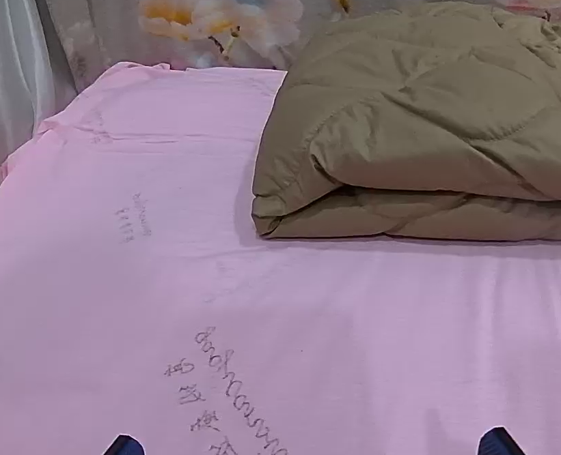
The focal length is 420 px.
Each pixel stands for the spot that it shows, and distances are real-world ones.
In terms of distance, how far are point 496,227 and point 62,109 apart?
2.291 feet

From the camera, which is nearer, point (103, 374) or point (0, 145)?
point (103, 374)

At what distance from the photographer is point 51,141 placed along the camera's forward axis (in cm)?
52.4

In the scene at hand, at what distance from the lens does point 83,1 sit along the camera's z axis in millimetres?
600

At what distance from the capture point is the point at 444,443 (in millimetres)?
152

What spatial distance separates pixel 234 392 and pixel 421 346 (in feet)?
0.326

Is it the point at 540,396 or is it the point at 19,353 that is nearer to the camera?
the point at 540,396

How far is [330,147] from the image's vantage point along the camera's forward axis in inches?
9.77

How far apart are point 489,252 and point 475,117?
89 millimetres

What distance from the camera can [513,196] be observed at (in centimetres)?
22.0

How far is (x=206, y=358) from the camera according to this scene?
225 mm

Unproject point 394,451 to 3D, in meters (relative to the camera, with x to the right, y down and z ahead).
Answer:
(0.048, 0.093, 0.154)

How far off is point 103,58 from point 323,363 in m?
0.720

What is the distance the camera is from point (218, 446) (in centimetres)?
17.4

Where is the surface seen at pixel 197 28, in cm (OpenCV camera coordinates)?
(-14.0, -33.7, 64.0)

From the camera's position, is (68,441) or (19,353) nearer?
(68,441)

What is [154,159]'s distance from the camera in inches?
17.55

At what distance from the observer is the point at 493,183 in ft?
0.716

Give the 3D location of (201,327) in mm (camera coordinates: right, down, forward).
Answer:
(-49, 60, 249)

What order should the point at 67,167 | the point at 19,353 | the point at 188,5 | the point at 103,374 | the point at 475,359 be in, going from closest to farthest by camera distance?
the point at 475,359
the point at 103,374
the point at 19,353
the point at 67,167
the point at 188,5

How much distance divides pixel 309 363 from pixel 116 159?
357mm

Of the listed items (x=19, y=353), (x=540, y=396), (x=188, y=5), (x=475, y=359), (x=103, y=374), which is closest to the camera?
(x=540, y=396)

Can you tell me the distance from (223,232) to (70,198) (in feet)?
0.690
